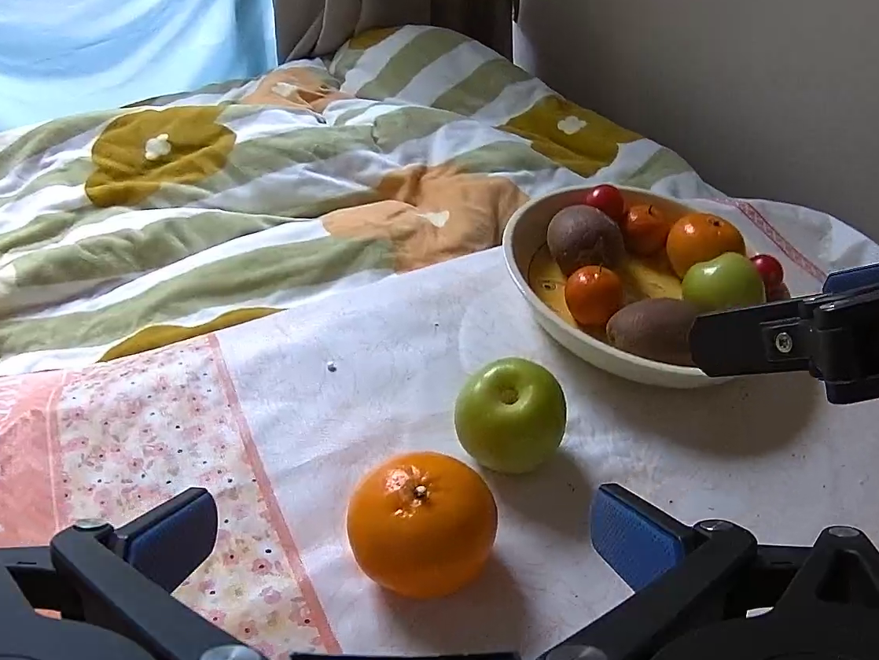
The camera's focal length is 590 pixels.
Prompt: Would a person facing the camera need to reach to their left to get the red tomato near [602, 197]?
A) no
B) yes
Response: B) yes

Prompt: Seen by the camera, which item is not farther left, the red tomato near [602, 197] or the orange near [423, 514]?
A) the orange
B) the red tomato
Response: B) the red tomato

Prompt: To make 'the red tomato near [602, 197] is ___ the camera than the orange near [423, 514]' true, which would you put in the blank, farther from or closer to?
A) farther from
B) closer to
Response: A) farther from

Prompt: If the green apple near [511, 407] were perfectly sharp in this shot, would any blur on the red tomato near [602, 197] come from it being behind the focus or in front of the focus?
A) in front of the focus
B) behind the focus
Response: B) behind the focus

